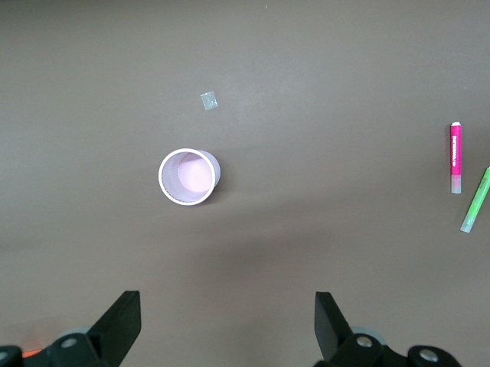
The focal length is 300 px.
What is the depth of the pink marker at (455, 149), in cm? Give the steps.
Physical size ~ 13.1 cm
Opposite edges: (455, 122), (455, 193)
Apparent size = 193 - 122 = 71 px
Depth = focal length * physical size / apparent size = 300 * 13.1 / 71 = 55.4 cm
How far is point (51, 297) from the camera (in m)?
0.600
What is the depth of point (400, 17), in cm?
51.7
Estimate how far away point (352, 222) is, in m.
0.569
